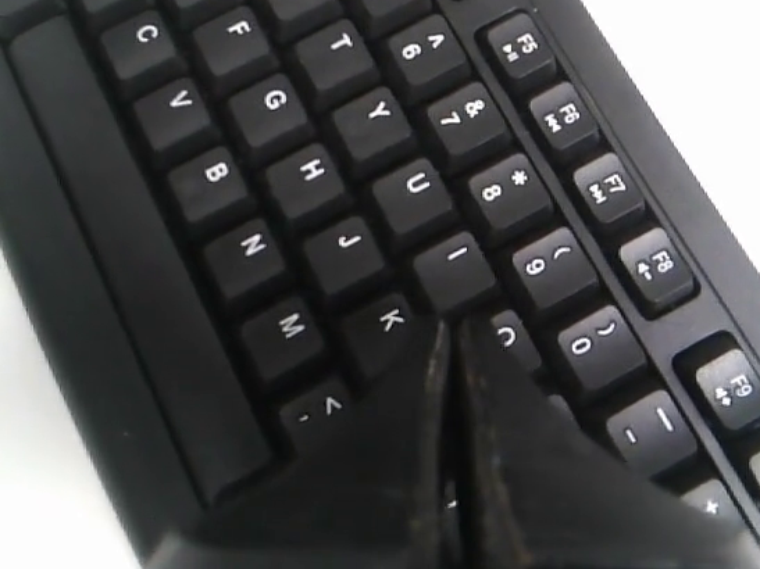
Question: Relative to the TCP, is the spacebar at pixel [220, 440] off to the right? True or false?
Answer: False.

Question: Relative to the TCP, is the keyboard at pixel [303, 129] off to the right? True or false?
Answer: False.

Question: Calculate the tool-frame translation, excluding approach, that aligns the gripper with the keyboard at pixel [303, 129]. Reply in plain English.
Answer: Go 1.3 inches to the left and 1.5 inches up.

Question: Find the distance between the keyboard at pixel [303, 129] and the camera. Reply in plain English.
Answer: 6.0 inches.

